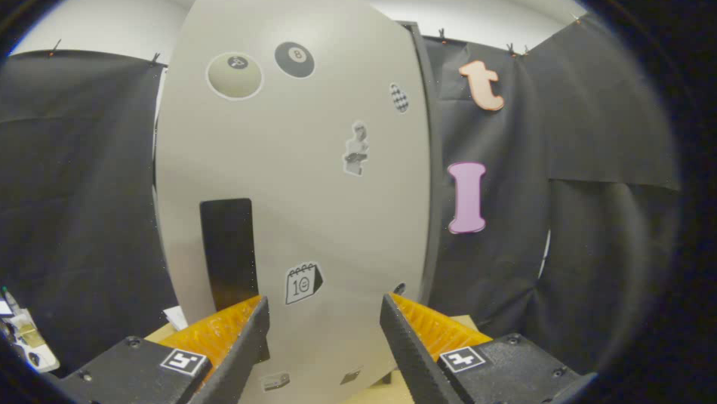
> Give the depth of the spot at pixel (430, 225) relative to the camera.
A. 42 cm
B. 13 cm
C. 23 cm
A. 42 cm
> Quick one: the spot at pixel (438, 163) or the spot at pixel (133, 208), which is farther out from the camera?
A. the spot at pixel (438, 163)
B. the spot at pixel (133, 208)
B. the spot at pixel (133, 208)
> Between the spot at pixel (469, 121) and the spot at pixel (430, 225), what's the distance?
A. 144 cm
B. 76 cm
B. 76 cm
